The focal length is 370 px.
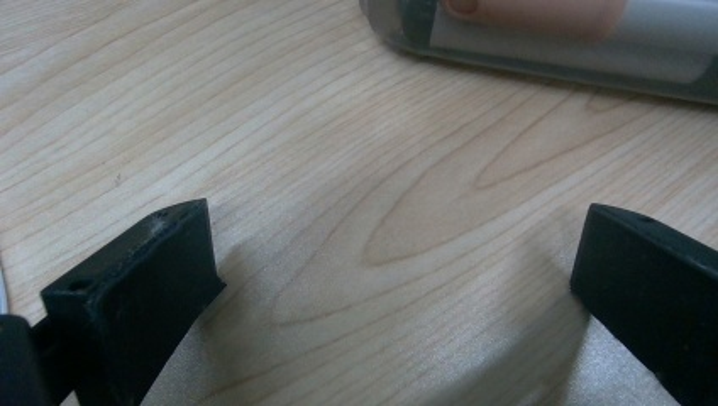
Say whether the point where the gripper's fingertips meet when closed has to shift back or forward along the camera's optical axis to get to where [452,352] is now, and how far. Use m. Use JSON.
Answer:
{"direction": "back", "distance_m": 0.022}

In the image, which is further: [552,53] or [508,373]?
[552,53]

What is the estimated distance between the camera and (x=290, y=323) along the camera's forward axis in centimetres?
9.4

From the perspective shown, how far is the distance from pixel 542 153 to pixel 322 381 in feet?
0.30

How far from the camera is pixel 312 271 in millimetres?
100

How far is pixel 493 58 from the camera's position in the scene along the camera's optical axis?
0.392 feet

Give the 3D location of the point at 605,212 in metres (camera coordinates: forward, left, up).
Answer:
(0.078, -0.053, -0.002)

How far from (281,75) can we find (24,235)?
9.0 cm

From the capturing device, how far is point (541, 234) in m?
0.10

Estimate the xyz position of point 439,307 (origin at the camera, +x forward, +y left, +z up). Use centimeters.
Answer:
(9.6, -2.1, -2.7)

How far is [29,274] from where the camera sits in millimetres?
99

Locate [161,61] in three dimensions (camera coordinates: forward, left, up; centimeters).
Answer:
(13.0, 7.0, 5.0)

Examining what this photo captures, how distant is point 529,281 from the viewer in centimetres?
9.8

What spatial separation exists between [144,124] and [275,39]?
0.177 feet

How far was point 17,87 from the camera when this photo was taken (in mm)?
125

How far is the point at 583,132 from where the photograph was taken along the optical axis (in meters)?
0.12

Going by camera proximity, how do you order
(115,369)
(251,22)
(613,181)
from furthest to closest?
(251,22), (613,181), (115,369)

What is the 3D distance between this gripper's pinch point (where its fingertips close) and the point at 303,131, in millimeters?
41

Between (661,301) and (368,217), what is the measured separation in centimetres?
6.7

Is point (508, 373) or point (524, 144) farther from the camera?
point (524, 144)

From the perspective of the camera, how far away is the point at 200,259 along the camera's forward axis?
0.08 meters

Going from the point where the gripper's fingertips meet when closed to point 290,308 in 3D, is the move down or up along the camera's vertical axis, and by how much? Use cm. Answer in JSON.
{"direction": "down", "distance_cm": 2.0}

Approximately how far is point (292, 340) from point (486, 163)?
7.6cm

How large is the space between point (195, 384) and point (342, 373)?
36 millimetres

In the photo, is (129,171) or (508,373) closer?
(508,373)

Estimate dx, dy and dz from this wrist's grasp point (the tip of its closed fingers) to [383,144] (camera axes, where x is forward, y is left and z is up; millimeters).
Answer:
(2, 2, 26)

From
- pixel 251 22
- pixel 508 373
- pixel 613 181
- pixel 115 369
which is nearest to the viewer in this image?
pixel 115 369
